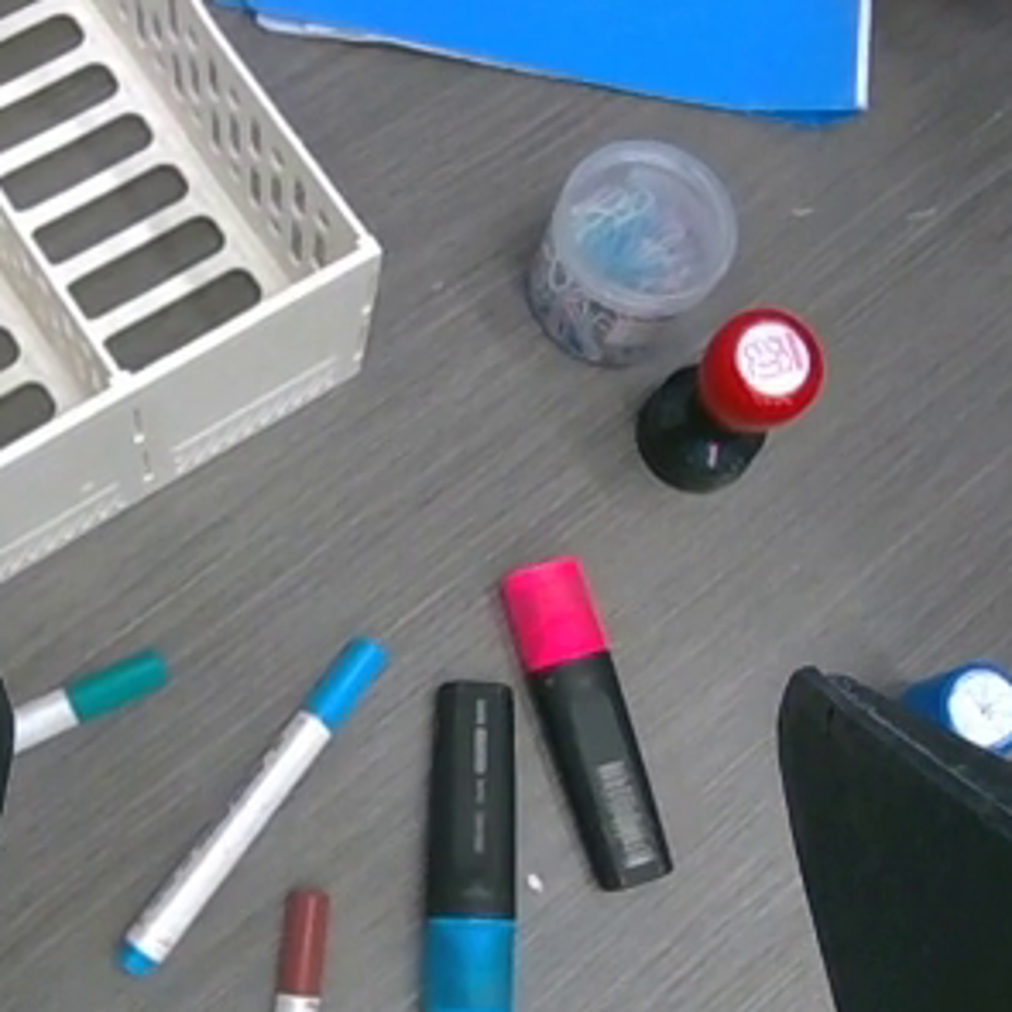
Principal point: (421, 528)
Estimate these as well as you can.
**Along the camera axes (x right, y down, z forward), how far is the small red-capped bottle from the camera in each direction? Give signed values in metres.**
(0.090, -0.035, 0.419)

